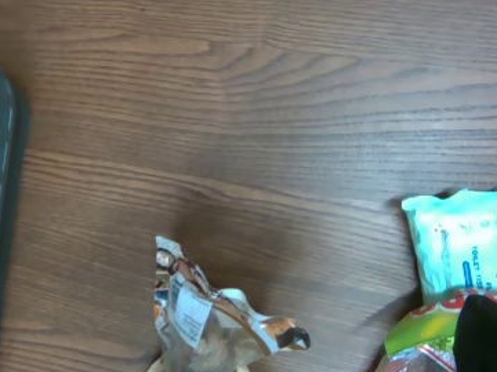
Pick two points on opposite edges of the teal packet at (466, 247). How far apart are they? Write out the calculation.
Real size ~ 7.1 cm
Edges: (461, 191), (471, 287)
Apparent size = sqrt((471 - 461)**2 + (287 - 191)**2) = 97 px
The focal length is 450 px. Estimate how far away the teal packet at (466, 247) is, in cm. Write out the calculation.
Depth = focal length * real size / apparent size = 450 * 7.1 / 97 = 32.9 cm
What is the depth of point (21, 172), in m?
0.430
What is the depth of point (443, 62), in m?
0.367
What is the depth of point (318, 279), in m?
0.375
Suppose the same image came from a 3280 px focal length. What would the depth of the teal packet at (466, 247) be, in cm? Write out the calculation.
Depth = focal length * real size / apparent size = 3280 * 7.1 / 97 = 240.1 cm
